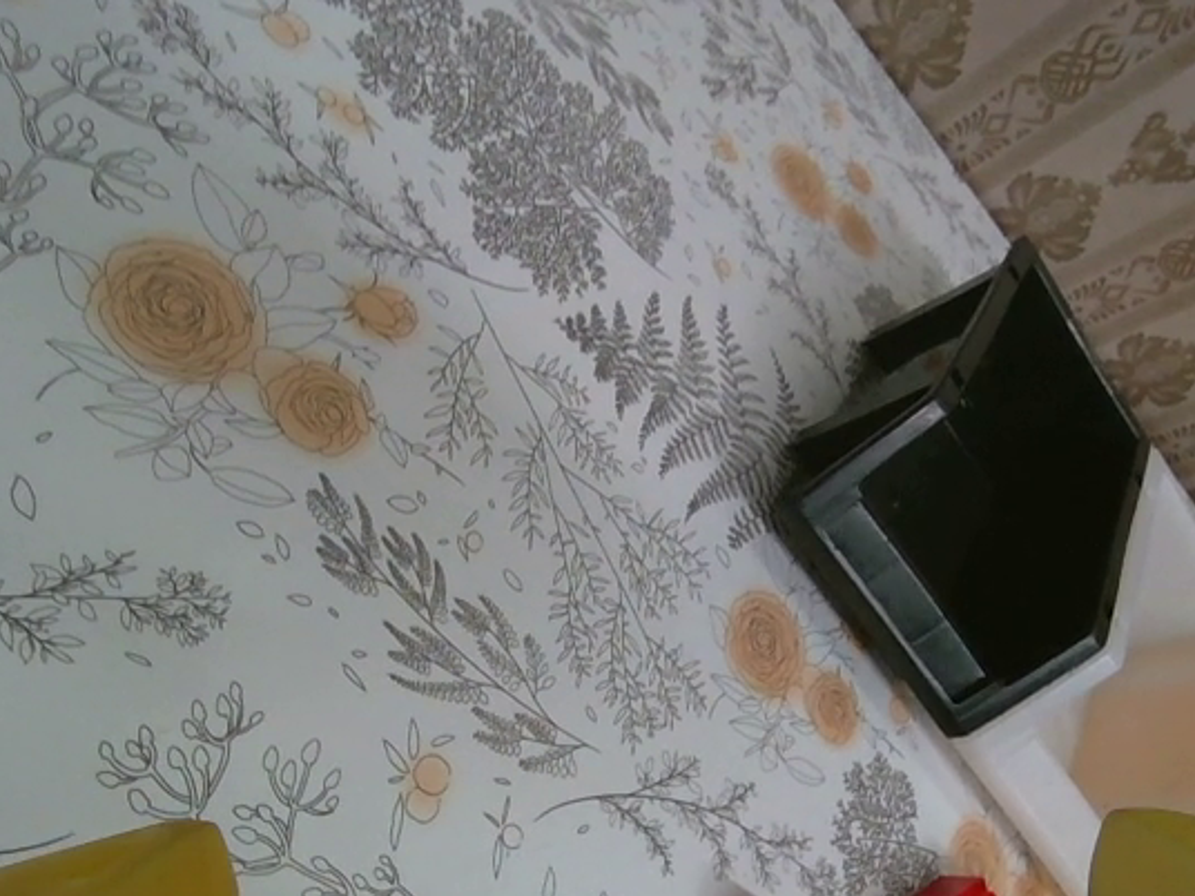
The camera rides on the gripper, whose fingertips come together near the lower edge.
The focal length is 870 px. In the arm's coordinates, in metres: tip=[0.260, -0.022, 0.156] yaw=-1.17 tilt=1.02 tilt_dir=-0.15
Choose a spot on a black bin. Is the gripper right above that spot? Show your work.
Black bin: at (993, 502)
Going straight down, the gripper lands at: (258, 863)
Gap right in the image ≈ 0.320 m
Gap up in the image ≈ 0.164 m
Image right, in the arm's axes = (cos(yaw), sin(yaw)) = (cos(-1.17), sin(-1.17)) = (0.390, -0.921)
Image up, in the arm's axes = (-sin(yaw), cos(yaw)) = (0.921, 0.390)
Move = gap right × image right + gap up × image up = 0.320 × (0.390, -0.921) + 0.164 × (0.921, 0.390) = (0.276, -0.231) m
New position = tip + move = (0.260, -0.022) + (0.276, -0.231) = (0.536, -0.253) m
Distance to move = √(0.276² + (-0.231)²) = 0.360 m
Lined up (within 0.02 m)? 0.360 ≥ 0.02, so no
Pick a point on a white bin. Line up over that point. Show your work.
White bin: at (1138, 694)
Going straight down, the gripper lands at: (258, 863)
Gap right in the image ≈ 0.407 m
Gap up in the image ≈ 0.075 m
Image right, in the arm's axes = (cos(yaw), sin(yaw)) = (cos(-1.17), sin(-1.17)) = (0.390, -0.921)
Image up, in the arm's axes = (-sin(yaw), cos(yaw)) = (0.921, 0.390)
Move = gap right × image right + gap up × image up = 0.407 × (0.390, -0.921) + 0.075 × (0.921, 0.390) = (0.228, -0.346) m
New position = tip + move = (0.260, -0.022) + (0.228, -0.346) = (0.488, -0.368) m
Distance to move = √(0.228² + (-0.346)²) = 0.414 m
Lined up to begin with (within 0.02 m)? 0.414 ≥ 0.02, so no
